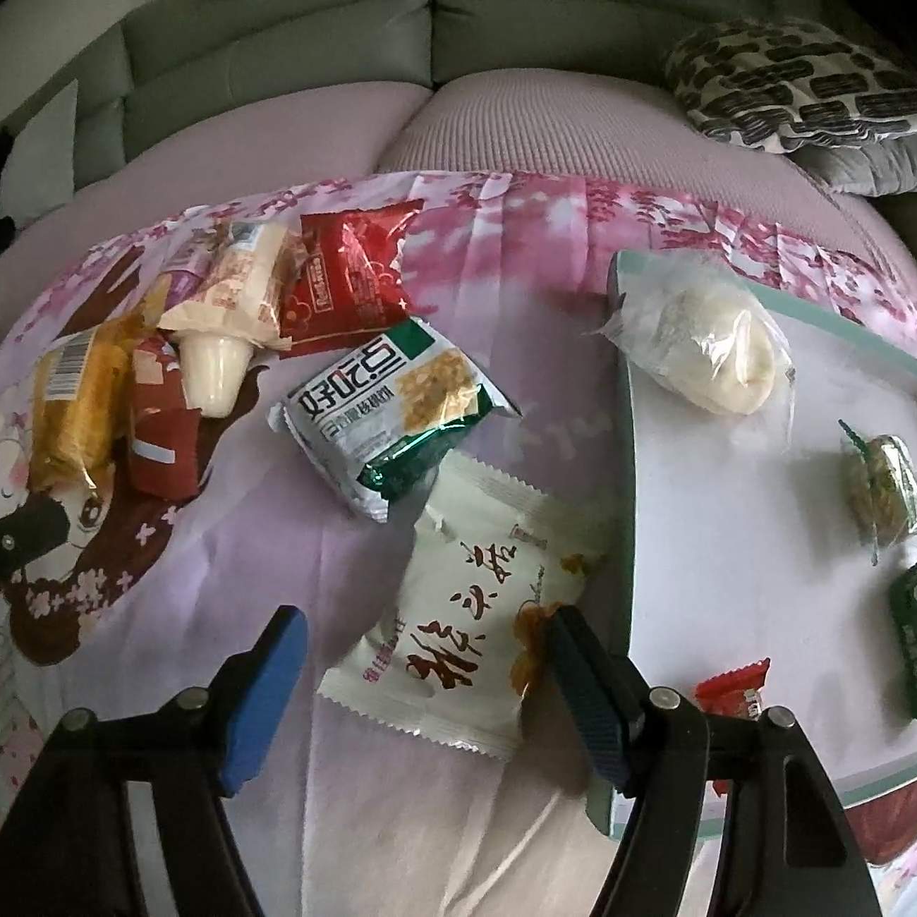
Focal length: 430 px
Q: Suppose the red sweet gets towed away from the barcode. Which side of the red sweet is at the front, left or right?
A: right
Q: Which side of the white-and-green crinkled biscuit pouch would I tap, left or right as seen in the image, to move it closer to the barcode?
A: right
Q: Which way should I push the white-and-green crinkled biscuit pouch to get it closer to the red sweet: right or left, from the camera's view?
A: right
